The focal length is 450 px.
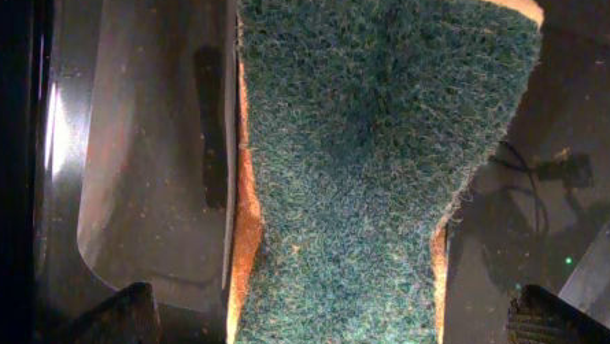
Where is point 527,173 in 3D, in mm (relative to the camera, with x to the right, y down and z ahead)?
(59, 0, 114)

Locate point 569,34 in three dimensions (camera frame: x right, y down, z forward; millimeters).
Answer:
(61, -32, 97)

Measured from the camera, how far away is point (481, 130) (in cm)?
8.2

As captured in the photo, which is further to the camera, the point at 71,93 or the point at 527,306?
the point at 71,93

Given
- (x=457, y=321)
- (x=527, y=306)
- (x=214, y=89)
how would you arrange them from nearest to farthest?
(x=527, y=306) < (x=214, y=89) < (x=457, y=321)

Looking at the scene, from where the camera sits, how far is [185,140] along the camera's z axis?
115 millimetres

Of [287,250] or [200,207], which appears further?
[200,207]

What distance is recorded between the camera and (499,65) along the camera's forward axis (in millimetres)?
75

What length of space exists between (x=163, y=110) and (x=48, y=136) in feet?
0.101

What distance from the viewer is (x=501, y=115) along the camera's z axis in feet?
0.261

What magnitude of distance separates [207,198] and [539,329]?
3.31 inches

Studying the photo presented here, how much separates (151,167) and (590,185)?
0.117 meters

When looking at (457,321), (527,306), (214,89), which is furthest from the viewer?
(457,321)

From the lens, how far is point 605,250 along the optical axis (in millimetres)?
124

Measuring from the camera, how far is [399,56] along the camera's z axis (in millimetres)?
79

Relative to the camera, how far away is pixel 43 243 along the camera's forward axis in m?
0.131

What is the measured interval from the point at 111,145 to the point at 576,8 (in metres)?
0.117

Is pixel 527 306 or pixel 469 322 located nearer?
pixel 527 306

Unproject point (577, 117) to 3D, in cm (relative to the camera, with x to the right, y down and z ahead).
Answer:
(6.8, -1.4, 10.6)

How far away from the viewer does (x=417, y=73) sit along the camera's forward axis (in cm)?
7.9

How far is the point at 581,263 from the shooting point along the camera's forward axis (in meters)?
0.126

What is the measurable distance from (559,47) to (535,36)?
0.033 metres

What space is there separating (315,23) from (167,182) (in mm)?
64
